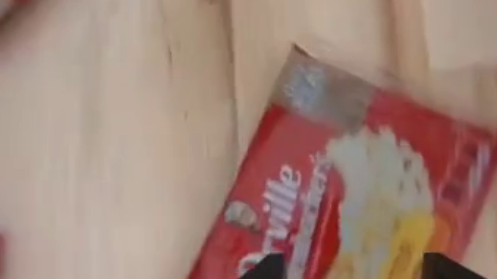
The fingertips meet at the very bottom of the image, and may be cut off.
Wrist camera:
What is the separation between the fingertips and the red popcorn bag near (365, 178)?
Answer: about 9.9 cm
